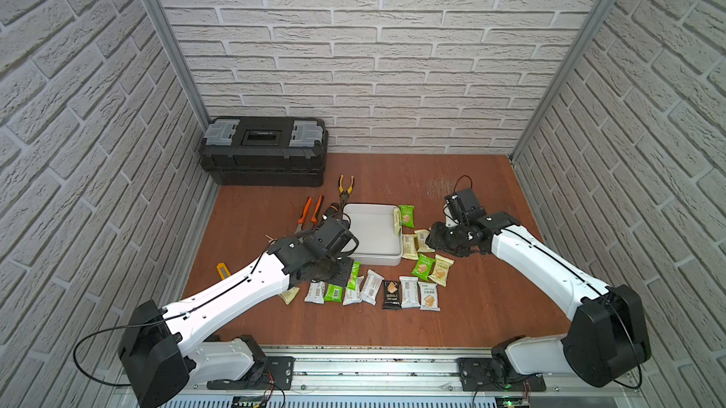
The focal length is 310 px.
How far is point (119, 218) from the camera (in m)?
0.729
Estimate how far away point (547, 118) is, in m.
1.084
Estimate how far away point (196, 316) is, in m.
0.431
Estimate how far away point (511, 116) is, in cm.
113.7
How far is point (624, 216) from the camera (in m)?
0.767
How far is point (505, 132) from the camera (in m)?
1.188
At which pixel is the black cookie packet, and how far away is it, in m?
(392, 290), 0.873 m
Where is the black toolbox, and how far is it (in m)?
(273, 151), 1.003 m
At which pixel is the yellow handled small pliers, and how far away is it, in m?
(343, 197), 1.094 m
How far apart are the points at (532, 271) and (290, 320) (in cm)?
61.4
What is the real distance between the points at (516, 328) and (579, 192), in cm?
44.0
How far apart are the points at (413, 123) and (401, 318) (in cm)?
68.1
